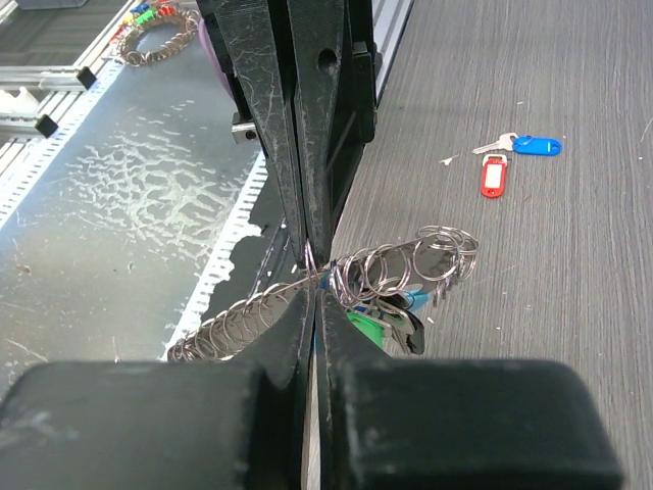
| distance camera to pixel (638, 169) | 39.9 centimeters |
| measured distance pixel (419, 106) to pixel (638, 169) | 24.2 centimeters |
| pixel (619, 252) to pixel (156, 470) depth separation | 33.2 centimeters |
| pixel (419, 106) depth (from camera) | 50.3 centimeters |
| farther from lens, pixel (299, 317) or pixel (616, 388) | pixel (616, 388) |
| pixel (458, 312) depth value | 36.4 centimeters |
| estimated 3D distance, pixel (458, 312) to pixel (619, 252) | 15.7 centimeters |
